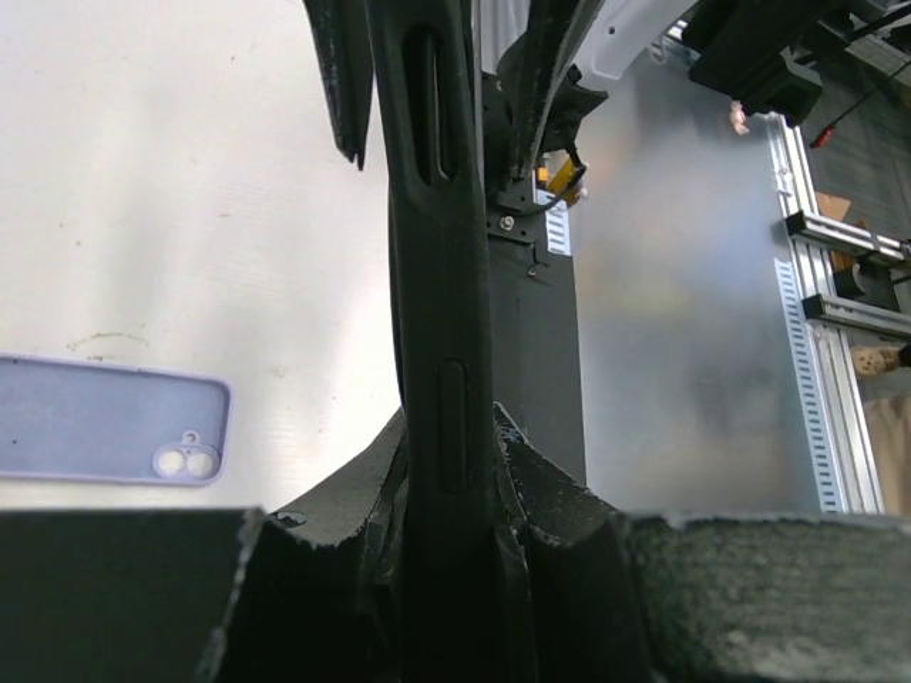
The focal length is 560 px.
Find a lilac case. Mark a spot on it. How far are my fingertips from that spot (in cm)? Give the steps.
Where the fingertips would meet: at (456, 414), depth ~ 14.9 cm
Lilac case: at (77, 420), depth ~ 35.4 cm
Forward = object depth - fingertip depth = 35.4 - 14.9 = 20.5 cm
Right of the fingertips ~ -24.3 cm
Down from the fingertips ~ 2.9 cm
Straight-line distance = sqrt(forward**2 + right**2 + down**2) = sqrt(20.5**2 + (-24.3)**2 + 2.9**2) = 31.9 cm
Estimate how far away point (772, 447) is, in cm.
62.3
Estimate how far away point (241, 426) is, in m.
0.395
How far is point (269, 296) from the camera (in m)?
0.433
